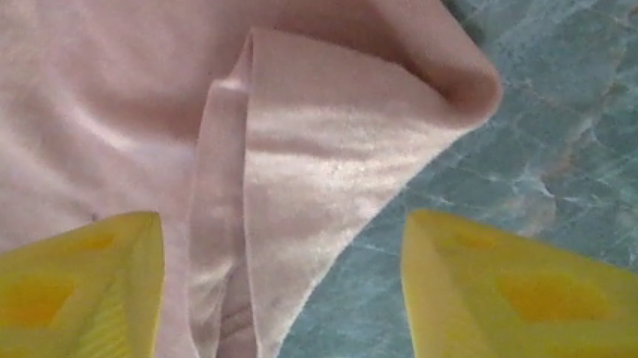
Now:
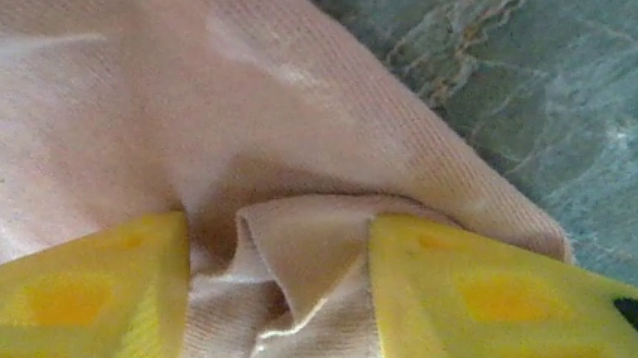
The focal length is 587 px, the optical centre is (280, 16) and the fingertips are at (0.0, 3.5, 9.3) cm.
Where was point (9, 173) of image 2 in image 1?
out of view
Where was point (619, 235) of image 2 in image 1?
[547, 83]
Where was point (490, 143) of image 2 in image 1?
out of view
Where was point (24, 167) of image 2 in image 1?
out of view
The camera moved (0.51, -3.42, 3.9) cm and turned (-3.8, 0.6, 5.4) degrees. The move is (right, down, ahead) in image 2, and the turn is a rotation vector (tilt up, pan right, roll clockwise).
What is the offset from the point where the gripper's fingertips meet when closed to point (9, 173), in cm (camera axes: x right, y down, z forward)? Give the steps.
In image 1: out of view, so can't triangulate
Depth by eye ≈ 8.6 cm
Right of the camera = (x - centre x) × depth / focal length = (9 - 280) × 8.6 / 587 = -4.0 cm
Down from the camera = (y - centre y) × depth / focal length = (173 - 16) × 8.6 / 587 = 2.3 cm
From the fingertips = (right, down, depth) - fingertips = (-4.0, 2.3, 8.6) - (0.0, 3.5, 9.3) = (-4.0, -1.2, -0.7) cm
Would closing now pinch that exact spot? maybe
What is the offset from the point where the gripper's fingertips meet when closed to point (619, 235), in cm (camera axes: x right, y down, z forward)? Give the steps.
In image 1: (547, 83)
Lens distortion: small
With the camera's turn undone = (547, 83) rotated by (3.8, -0.6, -5.4) degrees = (542, 19)
Disparity in y = 19 - 235 = -216 px
Pixels from centre = 19 - 16 = 3 px
Depth = (focal length × move down - pixels from centre × move ahead) / disparity = (587 × (-3.42) - 3 × 3.9) / (-216) = (-2007.54 - 11.7) / (-216) = -2019.24 / (-216) = 9.3 cm
Right of the camera = (x - centre x) × depth / focal length = (619 - 280) × 9.3 / 587 = 5.4 cm
Down from the camera = (y - centre y) × depth / focal length = (235 - 16) × 9.3 / 587 = 3.5 cm
From the fingertips = (right, down, depth) - fingertips = (5.4, 3.5, 9.3) - (0.0, 3.5, 9.3) = (5.4, 0.0, 0.0) cm
Would closing now pinch that exact spot? no
